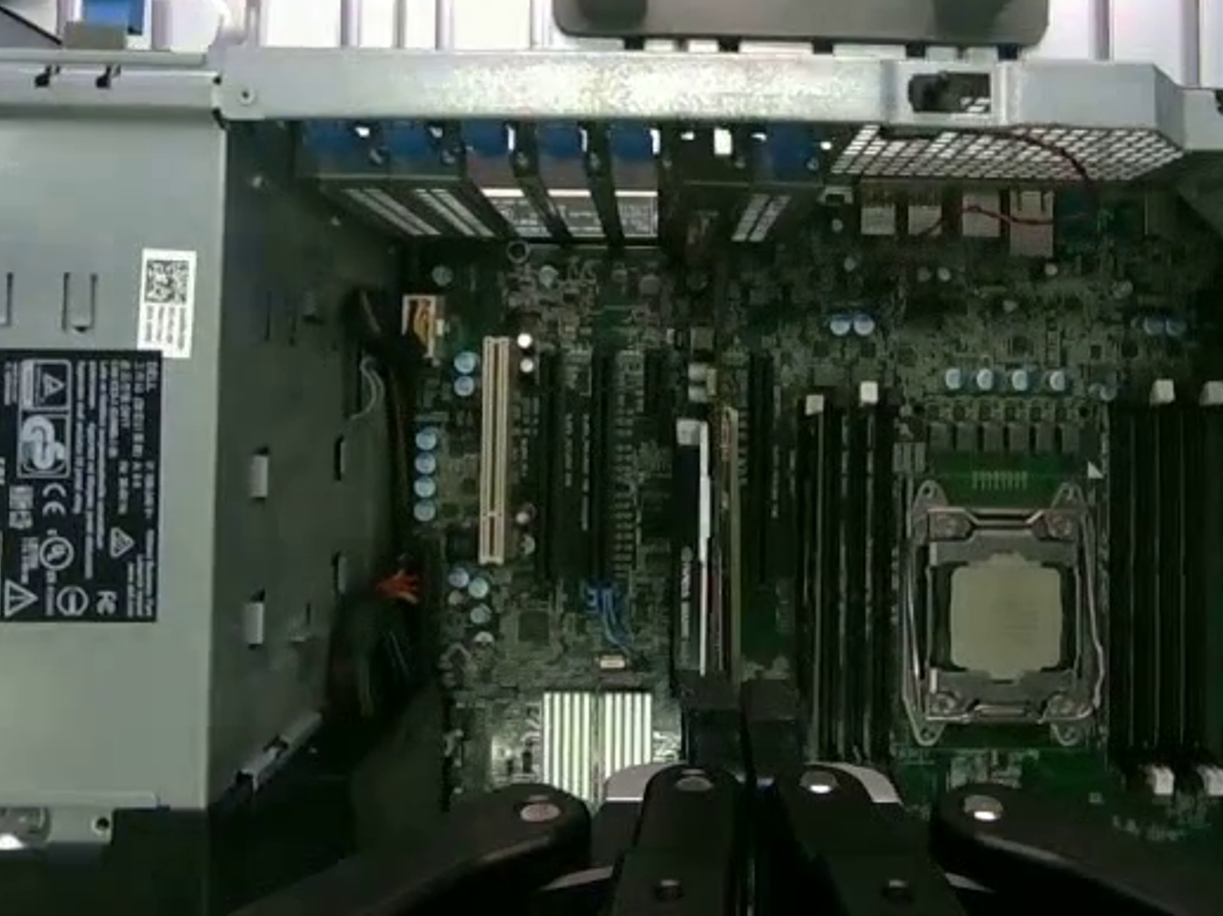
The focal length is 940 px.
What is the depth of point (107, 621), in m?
0.219
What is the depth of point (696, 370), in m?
0.362
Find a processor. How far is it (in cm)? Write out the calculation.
Location: (1011, 609)
Edge pixels: (1006, 555), (1006, 680)
Span in pixels = 680 - 555 = 125 px
Actual span ≈ 4.8 cm
Depth = focal length · actual span / span in pixels = 940 · 4.8 / 125 = 36.1 cm
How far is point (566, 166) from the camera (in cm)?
26.4
